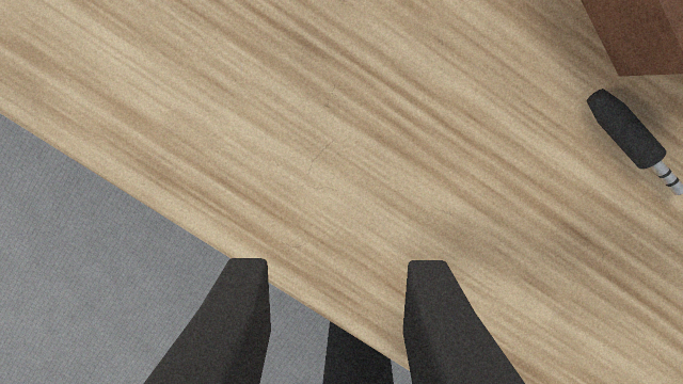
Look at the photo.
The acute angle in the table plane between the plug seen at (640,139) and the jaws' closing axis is 44 deg.
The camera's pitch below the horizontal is 77 deg.
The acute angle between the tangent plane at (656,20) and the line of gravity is 0 deg.
